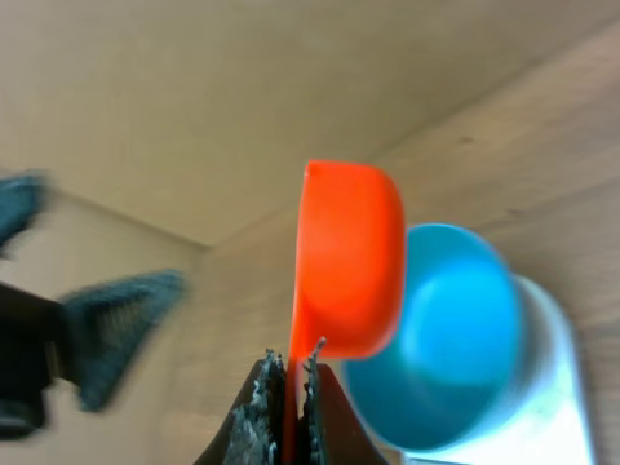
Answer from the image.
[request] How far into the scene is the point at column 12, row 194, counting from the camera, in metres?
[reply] roughly 0.13 m
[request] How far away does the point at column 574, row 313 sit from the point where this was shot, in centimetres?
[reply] roughly 32 cm
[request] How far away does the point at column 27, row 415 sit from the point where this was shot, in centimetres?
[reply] roughly 19 cm
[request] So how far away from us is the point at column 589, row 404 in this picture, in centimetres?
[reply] roughly 30 cm
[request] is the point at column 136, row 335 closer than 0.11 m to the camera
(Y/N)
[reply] N
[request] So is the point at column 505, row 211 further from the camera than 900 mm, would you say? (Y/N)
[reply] N
